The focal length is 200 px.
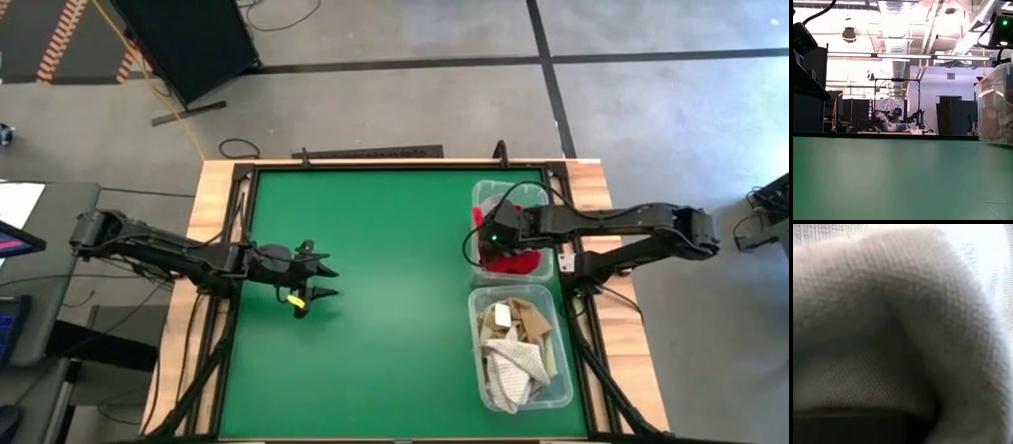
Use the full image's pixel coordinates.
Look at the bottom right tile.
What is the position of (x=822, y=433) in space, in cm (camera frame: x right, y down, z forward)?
(-1.5, 1.8, 3.6)

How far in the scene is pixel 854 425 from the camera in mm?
35

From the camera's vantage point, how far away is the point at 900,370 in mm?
58

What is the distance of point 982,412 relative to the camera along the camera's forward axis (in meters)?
0.049

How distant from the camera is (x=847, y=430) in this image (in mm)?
36

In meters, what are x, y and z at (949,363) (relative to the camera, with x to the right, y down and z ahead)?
(0.012, 0.008, 0.051)

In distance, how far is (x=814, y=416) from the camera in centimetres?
3.5

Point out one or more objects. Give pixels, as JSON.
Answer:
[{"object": "grey towel", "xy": [968, 401]}]

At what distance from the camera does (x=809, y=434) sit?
3.6 centimetres

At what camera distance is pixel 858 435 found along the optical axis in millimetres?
36

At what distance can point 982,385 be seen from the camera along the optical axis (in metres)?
0.048
